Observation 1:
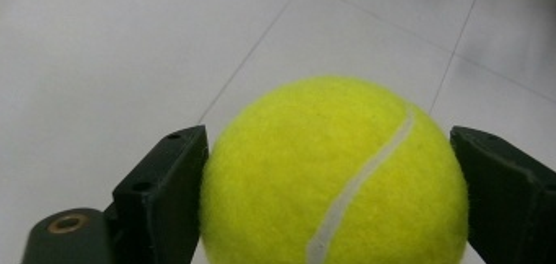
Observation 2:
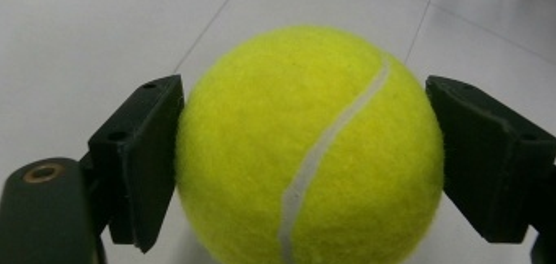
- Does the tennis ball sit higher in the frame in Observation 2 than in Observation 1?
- yes
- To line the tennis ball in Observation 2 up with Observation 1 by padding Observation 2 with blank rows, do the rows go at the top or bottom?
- top
